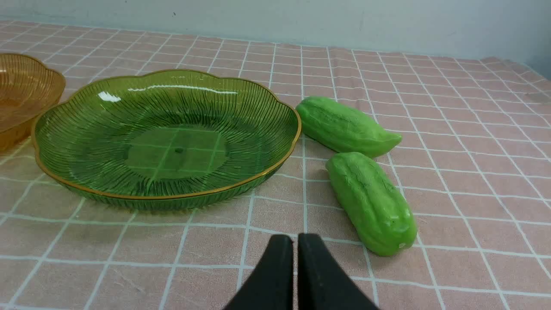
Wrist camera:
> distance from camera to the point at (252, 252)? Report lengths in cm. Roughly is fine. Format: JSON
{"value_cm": 30}
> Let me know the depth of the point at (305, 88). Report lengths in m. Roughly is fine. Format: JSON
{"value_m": 0.58}
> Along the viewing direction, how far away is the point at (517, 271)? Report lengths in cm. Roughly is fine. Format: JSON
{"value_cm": 31}
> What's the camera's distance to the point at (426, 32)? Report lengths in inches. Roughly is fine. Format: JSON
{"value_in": 29}
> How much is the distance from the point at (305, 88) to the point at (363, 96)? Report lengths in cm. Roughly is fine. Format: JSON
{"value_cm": 8}
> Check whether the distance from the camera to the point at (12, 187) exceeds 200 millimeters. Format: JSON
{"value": true}
